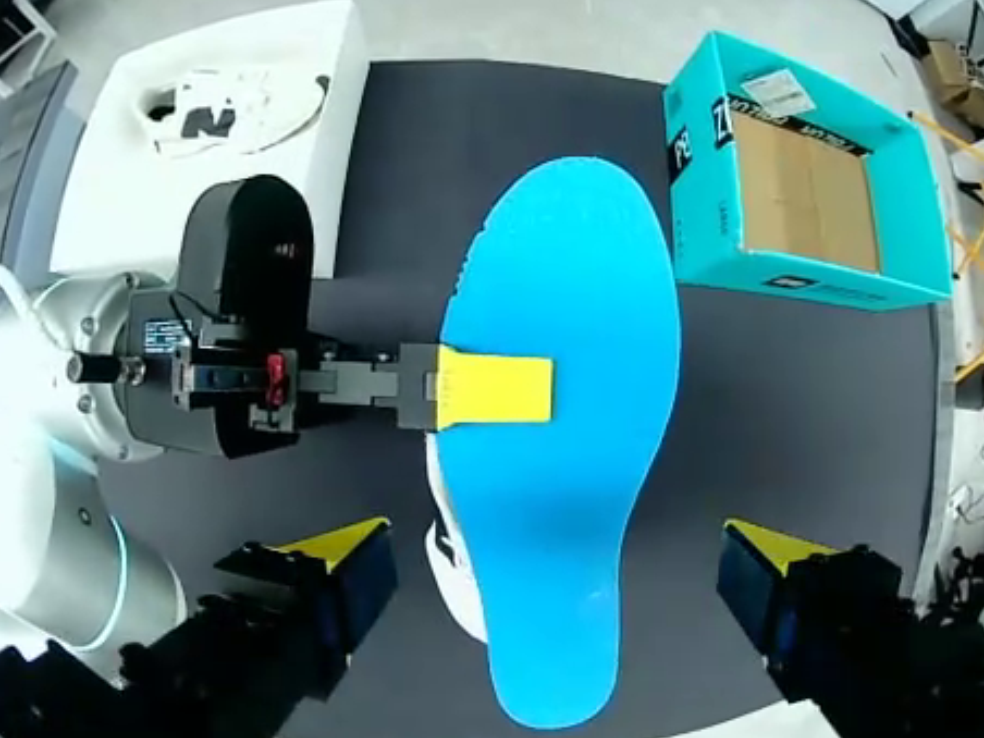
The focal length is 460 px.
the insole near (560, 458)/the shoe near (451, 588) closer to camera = insole
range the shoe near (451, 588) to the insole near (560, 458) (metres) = 0.365
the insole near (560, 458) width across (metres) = 0.080
